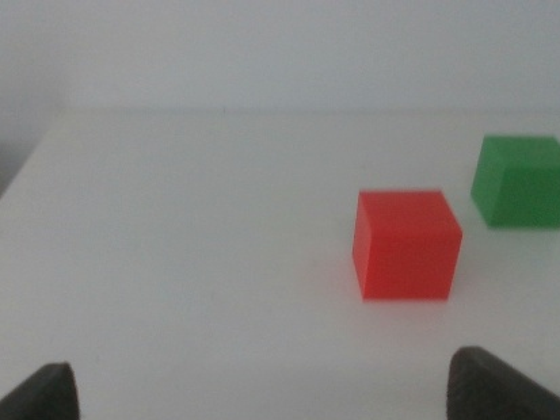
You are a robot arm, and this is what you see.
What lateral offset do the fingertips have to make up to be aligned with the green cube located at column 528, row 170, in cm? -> 18.1 centimeters to the right
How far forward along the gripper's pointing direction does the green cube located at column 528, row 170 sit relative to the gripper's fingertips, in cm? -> 29.6 centimeters
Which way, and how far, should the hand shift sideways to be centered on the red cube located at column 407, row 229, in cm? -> 8.3 centimeters to the right
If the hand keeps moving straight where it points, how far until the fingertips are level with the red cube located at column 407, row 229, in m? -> 0.218 meters
